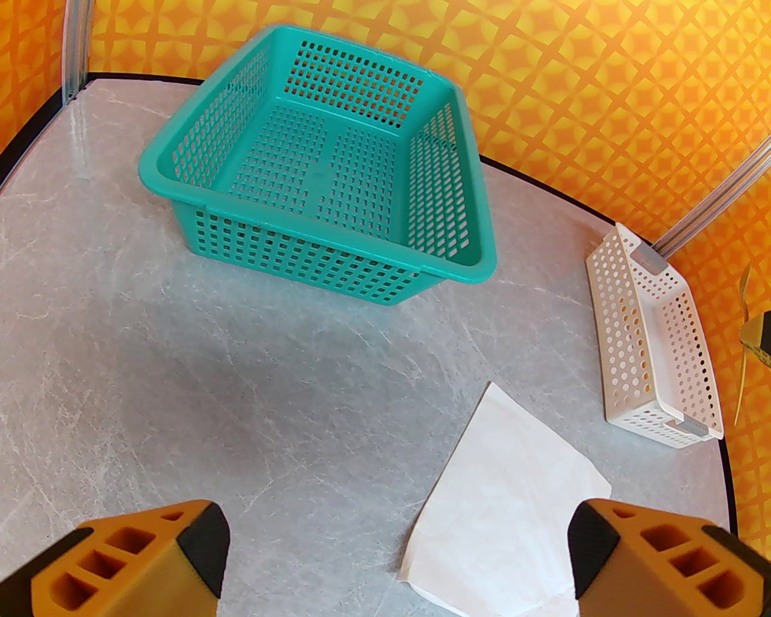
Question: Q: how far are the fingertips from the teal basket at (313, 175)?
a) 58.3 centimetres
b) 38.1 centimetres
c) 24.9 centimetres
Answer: b) 38.1 centimetres

